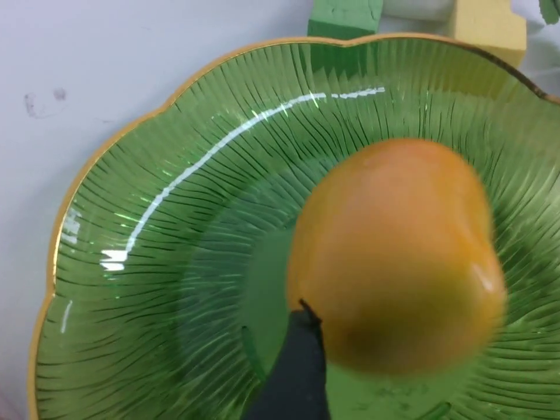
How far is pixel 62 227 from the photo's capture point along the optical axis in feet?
0.649

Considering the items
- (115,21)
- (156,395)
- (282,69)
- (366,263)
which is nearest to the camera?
(366,263)

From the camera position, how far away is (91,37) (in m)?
0.325

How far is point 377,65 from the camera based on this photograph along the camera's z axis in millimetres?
251

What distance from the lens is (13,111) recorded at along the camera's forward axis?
0.958ft

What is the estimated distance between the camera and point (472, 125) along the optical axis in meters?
0.249

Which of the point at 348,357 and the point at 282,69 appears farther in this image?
the point at 282,69

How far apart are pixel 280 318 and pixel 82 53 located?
20.6 centimetres

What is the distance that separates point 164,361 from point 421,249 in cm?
13.1

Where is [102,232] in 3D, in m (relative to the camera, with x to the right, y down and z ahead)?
(-0.071, 0.009, 0.210)

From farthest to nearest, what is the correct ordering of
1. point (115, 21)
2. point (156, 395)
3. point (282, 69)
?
point (115, 21) > point (282, 69) > point (156, 395)

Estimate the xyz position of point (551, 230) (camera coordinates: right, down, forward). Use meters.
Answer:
(0.117, 0.009, 0.230)

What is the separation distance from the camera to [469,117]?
9.83 inches

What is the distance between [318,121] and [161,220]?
9.0cm

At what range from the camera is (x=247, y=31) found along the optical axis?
328 millimetres

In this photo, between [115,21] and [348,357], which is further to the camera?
[115,21]

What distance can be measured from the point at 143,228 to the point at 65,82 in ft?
0.431

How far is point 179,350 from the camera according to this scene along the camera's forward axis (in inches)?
8.26

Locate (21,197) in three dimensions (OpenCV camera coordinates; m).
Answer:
(-0.128, -0.006, 0.259)

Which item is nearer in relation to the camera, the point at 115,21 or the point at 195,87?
the point at 195,87

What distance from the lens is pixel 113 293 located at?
0.208m

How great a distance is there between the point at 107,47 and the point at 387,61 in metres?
0.172
